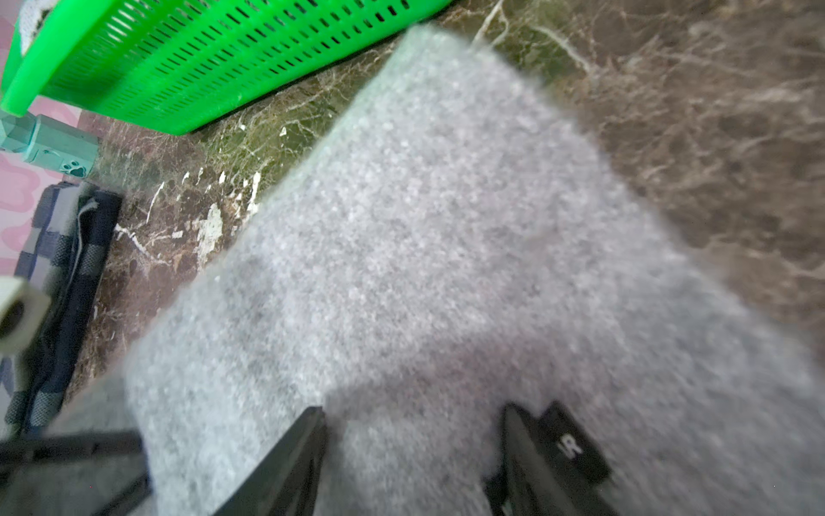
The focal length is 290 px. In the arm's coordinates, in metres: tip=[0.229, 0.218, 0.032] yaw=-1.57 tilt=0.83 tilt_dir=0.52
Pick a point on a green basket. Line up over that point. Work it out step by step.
Green basket: at (156, 63)
Going straight down, the gripper lands at: (443, 405)
Offset right in the image ≈ -0.151 m
Offset up in the image ≈ 0.170 m
Image right, in the arm's axes = (cos(yaw), sin(yaw)) = (cos(-1.57), sin(-1.57)) = (0.001, -1.000)
Image up, in the arm's axes = (-sin(yaw), cos(yaw)) = (1.000, 0.001)
Move = offset right × image right + offset up × image up = -0.151 × (0.001, -1.000) + 0.170 × (1.000, 0.001) = (0.170, 0.151) m
Target = tip + move = (0.229, 0.218) + (0.170, 0.151) = (0.399, 0.369) m
Length of the move = √(0.170² + 0.151²) = 0.227 m
Lined up already (within 0.02 m)? 0.227 ≥ 0.02, so no
